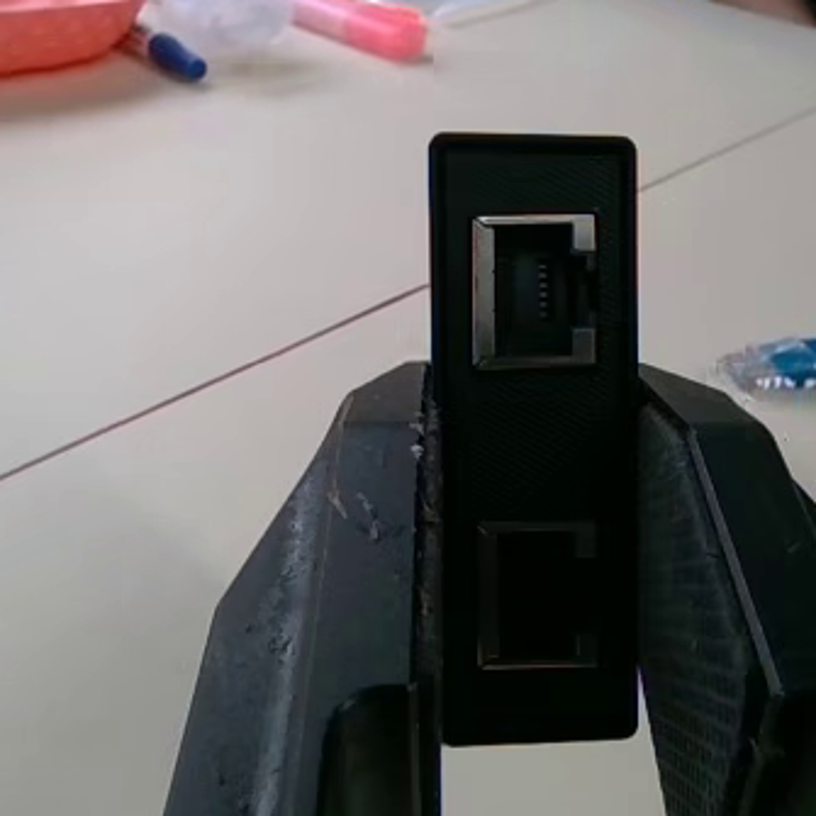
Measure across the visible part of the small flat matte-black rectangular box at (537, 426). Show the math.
Physical size ≈ 5.6 cm
Edge pixels: (534, 136), (541, 740)
Size in the image = sqrt((541 - 534)^2 + (740 - 136)^2) = 604 px
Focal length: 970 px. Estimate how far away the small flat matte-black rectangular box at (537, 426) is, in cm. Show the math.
Depth = focal length * physical size / size in the image = 970 * 5.6 / 604 = 9.0 cm
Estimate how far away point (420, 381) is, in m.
0.087
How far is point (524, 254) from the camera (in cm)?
8.8
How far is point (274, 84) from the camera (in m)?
0.495
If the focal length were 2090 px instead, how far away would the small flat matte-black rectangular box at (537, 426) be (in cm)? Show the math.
Depth = focal length * physical size / size in the image = 2090 * 5.6 / 604 = 19.4 cm
